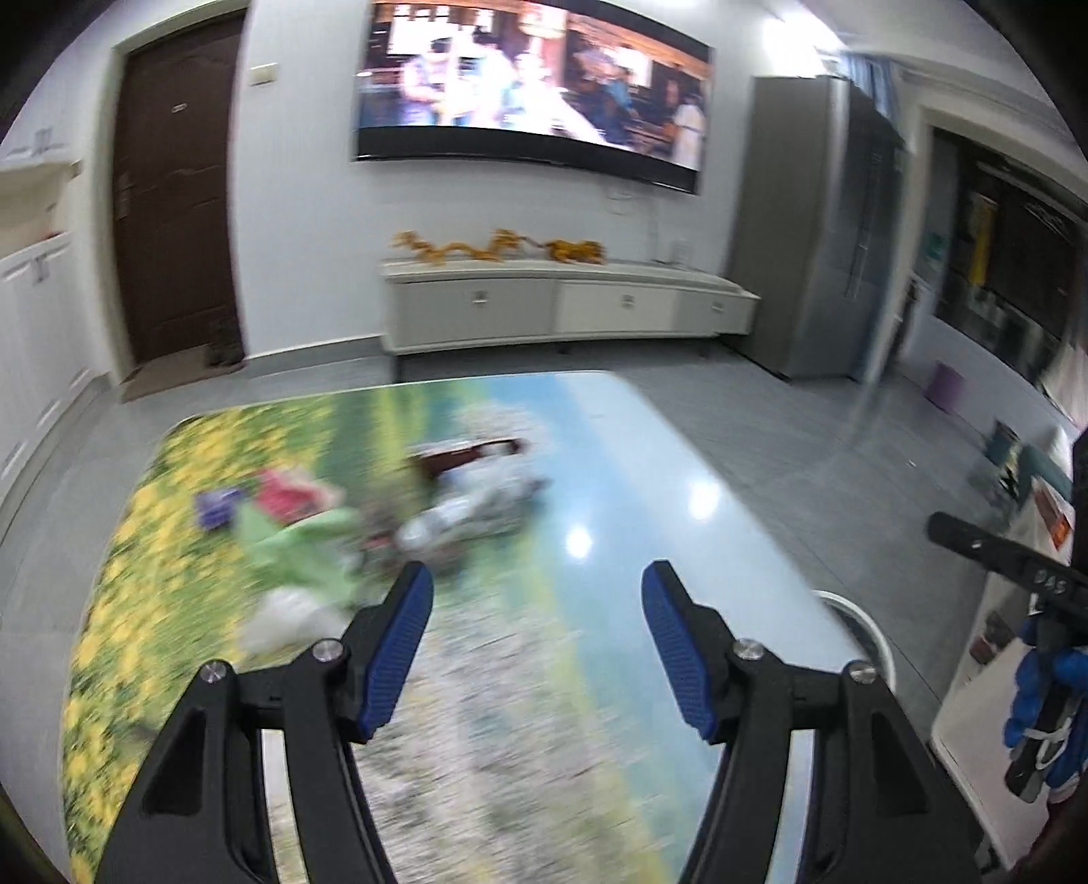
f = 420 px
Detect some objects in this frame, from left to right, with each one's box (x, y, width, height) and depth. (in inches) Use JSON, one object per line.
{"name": "purple object", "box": [194, 487, 51, 43], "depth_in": 10.2}
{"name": "green plastic bag", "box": [233, 501, 129, 106], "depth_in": 8.9}
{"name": "white plastic bag", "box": [239, 587, 110, 68], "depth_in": 7.7}
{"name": "white tv cabinet", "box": [381, 258, 378, 98], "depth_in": 54.3}

